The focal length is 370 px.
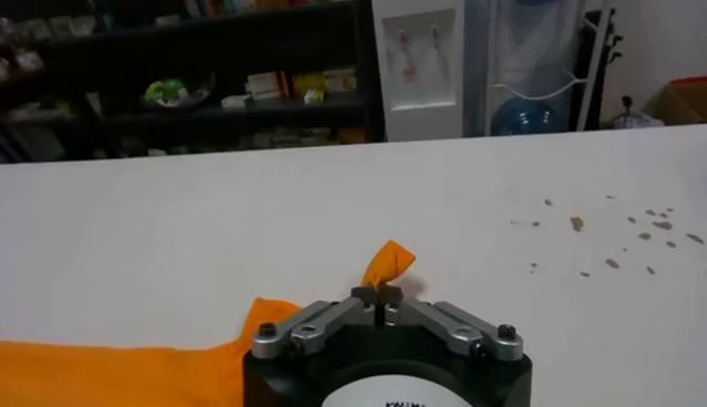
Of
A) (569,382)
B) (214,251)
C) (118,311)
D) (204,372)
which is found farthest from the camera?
(214,251)

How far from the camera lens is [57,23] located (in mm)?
1807

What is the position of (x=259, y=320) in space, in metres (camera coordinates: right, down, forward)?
(-0.067, 0.076, 0.246)

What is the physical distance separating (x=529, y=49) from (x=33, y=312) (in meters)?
1.716

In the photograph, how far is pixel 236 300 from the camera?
267 millimetres

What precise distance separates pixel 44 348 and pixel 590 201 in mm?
424

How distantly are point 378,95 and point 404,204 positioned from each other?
1291 millimetres

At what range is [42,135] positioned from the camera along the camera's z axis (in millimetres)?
2256

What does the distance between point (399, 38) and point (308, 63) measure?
0.605 metres

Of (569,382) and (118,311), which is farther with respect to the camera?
(118,311)

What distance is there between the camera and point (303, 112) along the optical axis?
5.009 feet

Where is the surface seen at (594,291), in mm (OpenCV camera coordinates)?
(148, 52, 227)

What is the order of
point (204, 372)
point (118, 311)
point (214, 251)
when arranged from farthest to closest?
point (214, 251), point (118, 311), point (204, 372)

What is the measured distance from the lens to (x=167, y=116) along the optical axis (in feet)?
5.667

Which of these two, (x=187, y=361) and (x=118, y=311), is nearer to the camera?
(x=187, y=361)

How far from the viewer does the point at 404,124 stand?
1.425 meters

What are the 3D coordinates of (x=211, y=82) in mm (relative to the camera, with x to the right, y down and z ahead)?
(-724, -619, 1805)

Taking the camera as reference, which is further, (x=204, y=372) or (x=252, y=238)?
(x=252, y=238)

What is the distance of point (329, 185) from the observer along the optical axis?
377 mm

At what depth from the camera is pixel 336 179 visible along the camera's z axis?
38.3 centimetres

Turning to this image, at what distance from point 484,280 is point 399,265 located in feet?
0.194

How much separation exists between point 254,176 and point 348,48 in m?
1.398

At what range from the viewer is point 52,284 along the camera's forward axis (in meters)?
0.316
